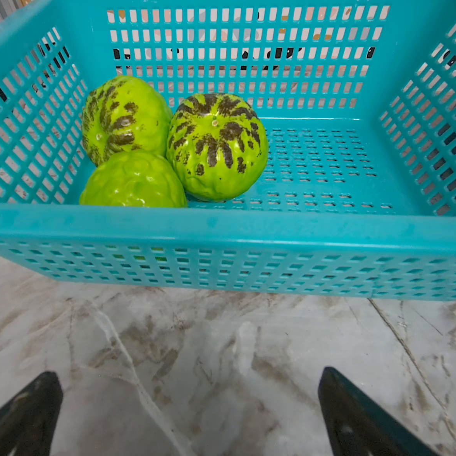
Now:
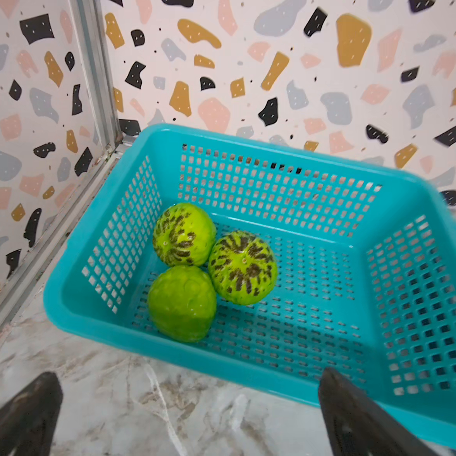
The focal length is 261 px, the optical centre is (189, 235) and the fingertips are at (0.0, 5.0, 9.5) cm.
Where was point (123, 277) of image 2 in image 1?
[44, 197]
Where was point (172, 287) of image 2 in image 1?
[107, 174]
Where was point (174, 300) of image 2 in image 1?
[110, 189]
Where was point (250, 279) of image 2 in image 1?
[228, 143]
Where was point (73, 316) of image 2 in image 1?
out of view
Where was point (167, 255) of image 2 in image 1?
[105, 154]
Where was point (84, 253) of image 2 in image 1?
out of view
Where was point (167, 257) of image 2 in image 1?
[105, 155]
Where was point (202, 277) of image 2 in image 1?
[155, 157]
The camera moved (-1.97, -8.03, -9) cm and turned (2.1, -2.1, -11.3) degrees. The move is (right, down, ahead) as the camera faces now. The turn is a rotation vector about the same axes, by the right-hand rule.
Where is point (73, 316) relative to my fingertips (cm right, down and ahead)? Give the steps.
In image 1: out of view, so can't triangulate
Estimated depth ≈ 18.6 cm
Right of the camera ≈ -8.2 cm
Down from the camera ≈ 5.4 cm
Offset = (right, down, depth) - fingertips = (-8.2, 5.4, 18.6) - (0.0, 5.0, 9.5) = (-8.2, 0.4, 9.1) cm
Between the fingers? no
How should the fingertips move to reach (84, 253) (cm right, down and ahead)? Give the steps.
In image 1: out of view, so can't triangulate
Estimated depth ≈ 22.4 cm
Right of the camera = (x - centre x) · depth / focal length = (84 - 189) · 22.4 / 261 = -9.0 cm
Down from the camera = (y - centre y) · depth / focal length = (253 - 235) · 22.4 / 261 = 1.5 cm
Offset = (right, down, depth) - fingertips = (-9.0, 1.5, 22.4) - (0.0, 5.0, 9.5) = (-9.0, -3.5, 12.9) cm
Between the fingers? no
